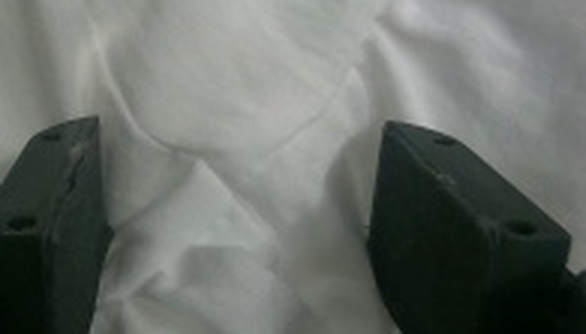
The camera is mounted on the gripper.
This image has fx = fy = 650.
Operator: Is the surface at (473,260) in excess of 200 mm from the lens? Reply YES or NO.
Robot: NO
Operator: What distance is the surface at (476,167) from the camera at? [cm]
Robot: 9.4 cm
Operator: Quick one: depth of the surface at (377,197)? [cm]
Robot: 10.9 cm
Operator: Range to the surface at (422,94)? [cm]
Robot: 13.1 cm
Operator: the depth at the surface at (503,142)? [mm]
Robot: 130 mm
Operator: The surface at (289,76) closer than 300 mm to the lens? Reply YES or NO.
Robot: YES
